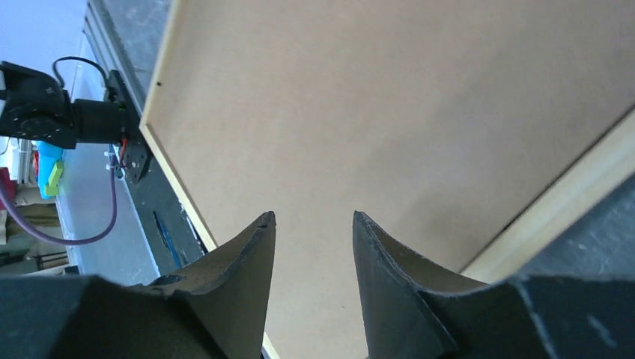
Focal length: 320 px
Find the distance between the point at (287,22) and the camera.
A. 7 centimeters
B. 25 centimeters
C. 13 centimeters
B. 25 centimeters
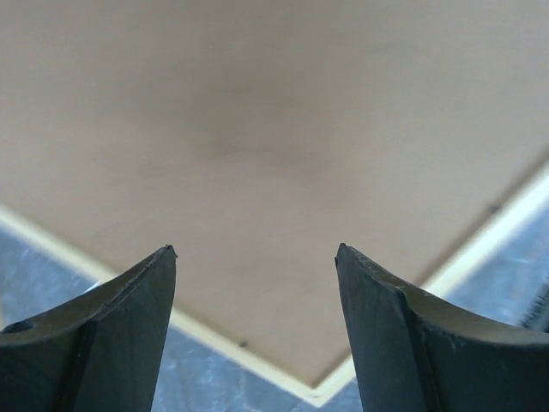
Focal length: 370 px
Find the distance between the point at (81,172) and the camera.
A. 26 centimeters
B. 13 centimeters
A. 26 centimeters
